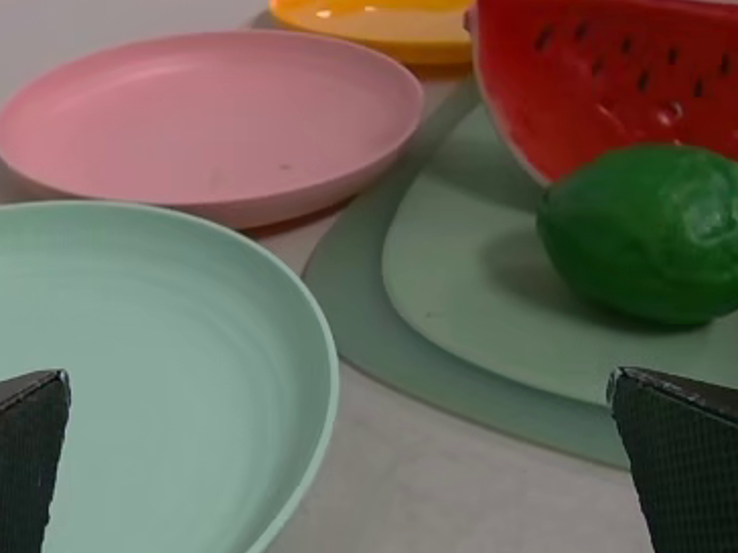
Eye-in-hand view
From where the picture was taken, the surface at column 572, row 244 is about 24.5 cm away.
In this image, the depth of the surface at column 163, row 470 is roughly 20.3 cm.
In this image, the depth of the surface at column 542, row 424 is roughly 22.2 cm.
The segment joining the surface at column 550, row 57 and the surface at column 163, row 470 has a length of 19.6 cm.
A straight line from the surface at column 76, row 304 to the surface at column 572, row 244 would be 15.8 cm long.
